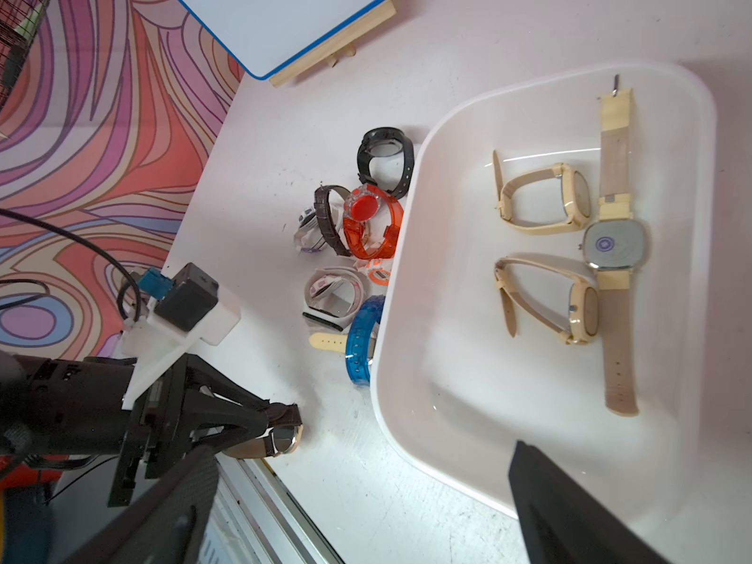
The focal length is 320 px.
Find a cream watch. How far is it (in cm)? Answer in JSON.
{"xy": [614, 237], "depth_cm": 21.5}
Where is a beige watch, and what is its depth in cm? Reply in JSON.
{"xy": [579, 333], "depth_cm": 20.0}
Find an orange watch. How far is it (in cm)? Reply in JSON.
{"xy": [362, 205], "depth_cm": 32.4}
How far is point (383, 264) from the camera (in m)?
0.298
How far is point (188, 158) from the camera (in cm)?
66.8
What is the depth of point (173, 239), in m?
0.688
